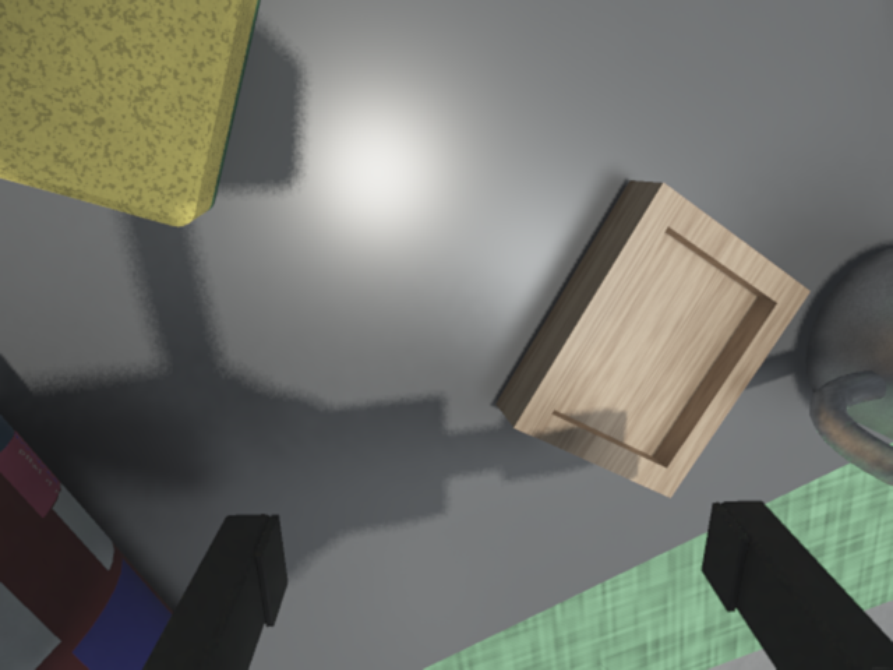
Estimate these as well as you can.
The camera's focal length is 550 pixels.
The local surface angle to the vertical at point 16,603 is 34°.
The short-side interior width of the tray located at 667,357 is 5 centimetres.
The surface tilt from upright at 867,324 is 0°.
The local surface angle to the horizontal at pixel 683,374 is 0°.
